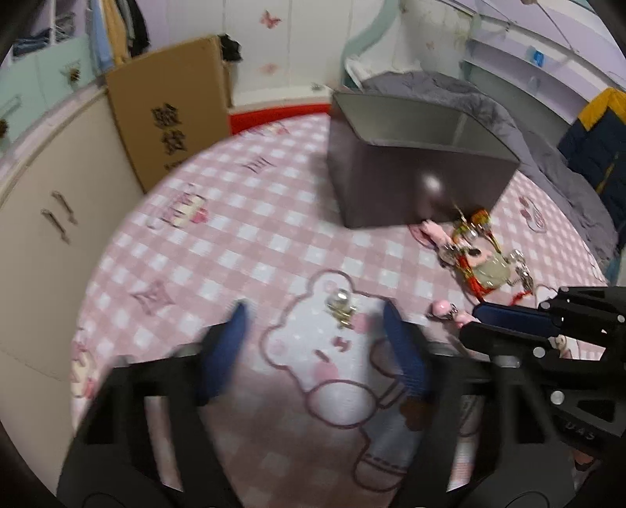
Given the pearl earring located at <340, 309> and the spot at <350, 431>, return the one closer to the camera. -> The spot at <350, 431>.
Distance of the spot at <394, 419> from the lens? In cm, please. -> 9 centimeters.
Which is closer to the camera if you compare the spot at <370, 345> and the spot at <208, 131>? -> The spot at <370, 345>.
